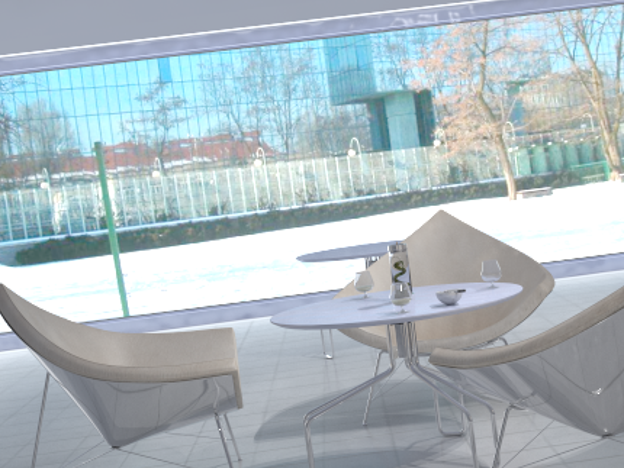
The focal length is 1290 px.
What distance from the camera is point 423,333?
5223 mm

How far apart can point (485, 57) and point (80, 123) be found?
11.0 feet

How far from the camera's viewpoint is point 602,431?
327cm

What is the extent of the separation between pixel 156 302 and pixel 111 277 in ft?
1.37

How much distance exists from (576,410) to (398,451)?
4.08 ft

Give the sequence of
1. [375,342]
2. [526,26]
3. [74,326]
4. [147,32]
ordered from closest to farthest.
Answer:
1. [74,326]
2. [375,342]
3. [147,32]
4. [526,26]

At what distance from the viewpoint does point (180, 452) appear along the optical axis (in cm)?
488

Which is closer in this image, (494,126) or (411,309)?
(411,309)

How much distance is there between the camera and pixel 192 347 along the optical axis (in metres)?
4.61

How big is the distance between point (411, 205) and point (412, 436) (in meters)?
6.23

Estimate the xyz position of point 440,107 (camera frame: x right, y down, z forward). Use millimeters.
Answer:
(1068, -1049, 10677)

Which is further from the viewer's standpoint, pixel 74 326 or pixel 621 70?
pixel 621 70

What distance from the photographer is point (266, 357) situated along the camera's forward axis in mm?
7108

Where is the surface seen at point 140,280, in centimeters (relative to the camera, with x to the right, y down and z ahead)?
(-141, 39, 1078)

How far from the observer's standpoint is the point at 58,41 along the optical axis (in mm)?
8912

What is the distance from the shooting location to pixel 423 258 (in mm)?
5374

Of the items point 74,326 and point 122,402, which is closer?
point 122,402

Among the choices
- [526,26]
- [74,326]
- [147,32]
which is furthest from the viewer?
[526,26]

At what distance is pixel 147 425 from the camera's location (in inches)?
156

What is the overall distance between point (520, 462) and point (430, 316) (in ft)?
1.99

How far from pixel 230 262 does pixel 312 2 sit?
271cm

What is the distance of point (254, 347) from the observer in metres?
7.59

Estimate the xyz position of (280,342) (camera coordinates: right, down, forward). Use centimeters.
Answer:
(-18, 64, 763)
